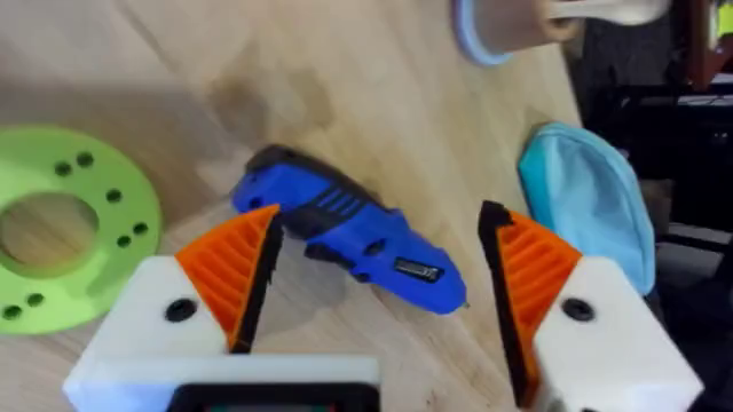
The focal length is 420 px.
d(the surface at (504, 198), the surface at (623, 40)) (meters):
2.386
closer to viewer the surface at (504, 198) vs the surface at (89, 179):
surface at (89, 179)
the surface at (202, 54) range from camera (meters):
0.218
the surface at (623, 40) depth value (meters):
2.262
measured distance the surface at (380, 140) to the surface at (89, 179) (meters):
0.180
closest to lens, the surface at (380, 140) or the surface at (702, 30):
surface at (380, 140)
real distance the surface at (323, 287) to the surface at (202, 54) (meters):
0.166
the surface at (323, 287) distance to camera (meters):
0.293
